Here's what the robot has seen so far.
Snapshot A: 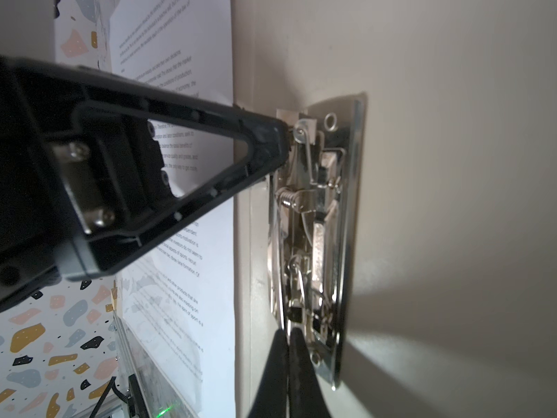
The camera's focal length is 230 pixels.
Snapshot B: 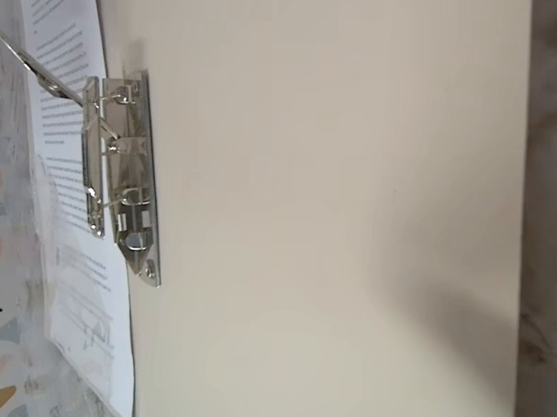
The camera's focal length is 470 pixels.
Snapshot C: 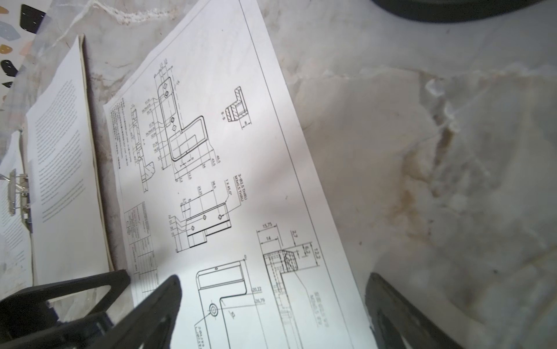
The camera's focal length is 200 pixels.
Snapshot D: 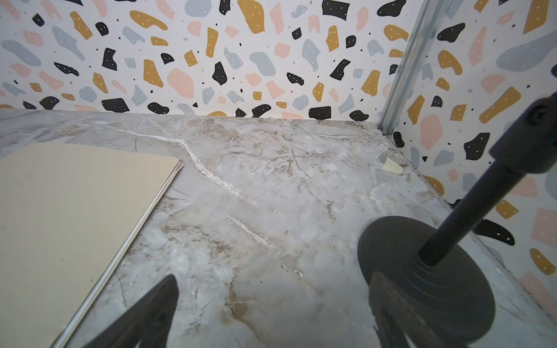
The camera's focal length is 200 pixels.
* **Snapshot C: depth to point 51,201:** 0.286 metres
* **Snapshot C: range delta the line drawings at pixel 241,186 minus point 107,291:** -0.078 metres
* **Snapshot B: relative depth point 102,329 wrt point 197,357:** 0.131 metres
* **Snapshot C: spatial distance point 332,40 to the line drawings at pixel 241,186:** 0.099 metres
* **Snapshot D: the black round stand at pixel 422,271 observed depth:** 0.178 metres
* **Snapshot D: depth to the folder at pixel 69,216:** 0.228 metres
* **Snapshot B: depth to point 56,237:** 0.450 metres
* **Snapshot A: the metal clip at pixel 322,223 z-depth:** 0.084 metres
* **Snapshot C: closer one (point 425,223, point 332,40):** Point 425,223
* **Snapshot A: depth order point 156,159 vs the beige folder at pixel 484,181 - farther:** Point 156,159
